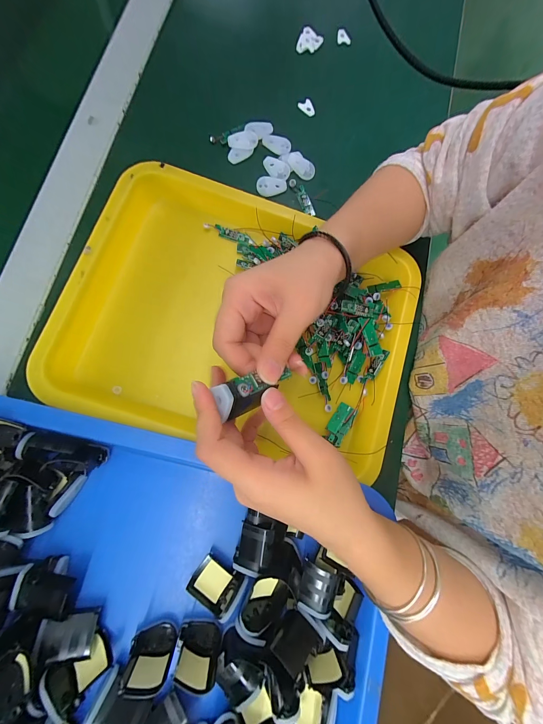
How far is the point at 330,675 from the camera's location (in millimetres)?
214

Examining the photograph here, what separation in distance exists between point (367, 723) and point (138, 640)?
0.641 feet

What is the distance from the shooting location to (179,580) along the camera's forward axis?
0.245 m

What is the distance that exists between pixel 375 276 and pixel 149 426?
0.284 metres

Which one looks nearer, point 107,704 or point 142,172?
point 107,704

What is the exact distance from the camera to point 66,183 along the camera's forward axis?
13.01 inches

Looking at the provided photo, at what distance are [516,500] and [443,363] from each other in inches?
4.56

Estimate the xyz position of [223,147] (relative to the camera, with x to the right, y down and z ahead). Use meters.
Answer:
(-0.059, -0.261, 0.329)

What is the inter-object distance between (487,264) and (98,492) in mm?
398

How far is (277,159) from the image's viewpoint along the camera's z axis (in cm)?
33.0

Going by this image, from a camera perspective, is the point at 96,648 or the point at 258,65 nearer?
the point at 96,648

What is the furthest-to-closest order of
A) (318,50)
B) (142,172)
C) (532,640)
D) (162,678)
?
(318,50), (142,172), (162,678), (532,640)

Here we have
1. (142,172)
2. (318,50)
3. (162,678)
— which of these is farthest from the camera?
(318,50)

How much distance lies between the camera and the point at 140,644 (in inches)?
8.96

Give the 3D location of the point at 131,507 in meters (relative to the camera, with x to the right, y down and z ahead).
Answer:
(-0.129, 0.134, 0.249)

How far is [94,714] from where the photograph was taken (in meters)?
0.205

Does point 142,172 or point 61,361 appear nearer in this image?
point 61,361

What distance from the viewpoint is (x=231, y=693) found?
0.220 m

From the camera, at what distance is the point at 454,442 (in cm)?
24.3

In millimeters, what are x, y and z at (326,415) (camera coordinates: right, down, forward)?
(58, 56, 285)

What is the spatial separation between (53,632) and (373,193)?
0.450 metres

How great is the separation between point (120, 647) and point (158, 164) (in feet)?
1.482

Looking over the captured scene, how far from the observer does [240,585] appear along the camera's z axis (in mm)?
236
